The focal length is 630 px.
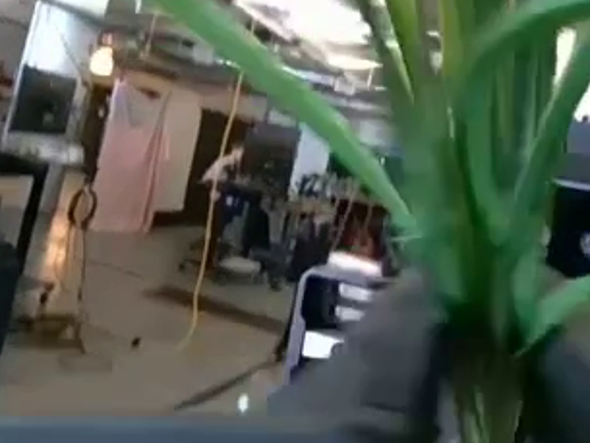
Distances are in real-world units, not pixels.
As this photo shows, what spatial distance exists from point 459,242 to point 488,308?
0.012 metres

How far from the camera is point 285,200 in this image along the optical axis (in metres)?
5.750

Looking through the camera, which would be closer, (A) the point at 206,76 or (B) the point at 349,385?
(B) the point at 349,385

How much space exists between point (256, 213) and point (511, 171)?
575.0 cm

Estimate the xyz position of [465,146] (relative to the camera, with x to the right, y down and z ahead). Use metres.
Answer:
(0.023, -0.010, 0.082)

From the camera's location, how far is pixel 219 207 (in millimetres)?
5903

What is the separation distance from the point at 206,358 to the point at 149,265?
6.349ft

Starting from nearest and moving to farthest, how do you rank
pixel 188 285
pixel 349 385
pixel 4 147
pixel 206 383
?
1. pixel 349 385
2. pixel 206 383
3. pixel 4 147
4. pixel 188 285

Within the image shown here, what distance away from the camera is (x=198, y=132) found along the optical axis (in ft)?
19.518

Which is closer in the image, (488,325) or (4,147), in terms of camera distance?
(488,325)

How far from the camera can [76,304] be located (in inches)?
178.41

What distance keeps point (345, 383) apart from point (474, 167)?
3.6 centimetres

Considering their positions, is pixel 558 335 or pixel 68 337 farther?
pixel 68 337

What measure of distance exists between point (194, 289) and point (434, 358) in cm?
547.3

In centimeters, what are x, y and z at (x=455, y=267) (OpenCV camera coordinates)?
(2.4, 0.7, 9.0)

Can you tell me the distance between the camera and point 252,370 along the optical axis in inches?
157.89

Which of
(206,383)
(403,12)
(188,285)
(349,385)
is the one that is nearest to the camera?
(349,385)

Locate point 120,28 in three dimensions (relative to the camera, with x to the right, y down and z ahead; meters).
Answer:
(-1.345, -1.540, 5.237)

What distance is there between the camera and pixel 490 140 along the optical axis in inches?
3.22

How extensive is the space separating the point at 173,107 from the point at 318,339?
5769mm

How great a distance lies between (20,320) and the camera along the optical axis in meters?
4.101

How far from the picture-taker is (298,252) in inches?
223.53

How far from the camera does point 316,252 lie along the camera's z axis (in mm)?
5621
